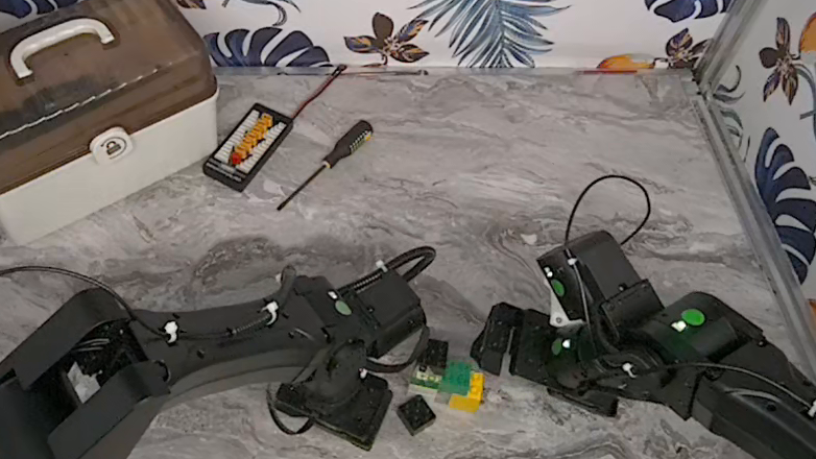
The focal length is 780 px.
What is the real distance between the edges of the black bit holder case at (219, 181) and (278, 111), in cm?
13.9
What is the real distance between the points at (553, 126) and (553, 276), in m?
0.558
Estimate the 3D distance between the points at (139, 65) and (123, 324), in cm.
49.4
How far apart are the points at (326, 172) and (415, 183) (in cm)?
12.9
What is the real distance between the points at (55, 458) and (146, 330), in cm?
9.1
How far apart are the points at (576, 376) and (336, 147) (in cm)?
52.1
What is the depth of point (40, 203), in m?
0.940
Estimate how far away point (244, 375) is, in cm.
56.7
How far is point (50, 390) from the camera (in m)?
0.506
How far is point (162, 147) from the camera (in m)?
0.990
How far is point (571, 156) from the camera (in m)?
1.135
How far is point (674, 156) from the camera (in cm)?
113.0
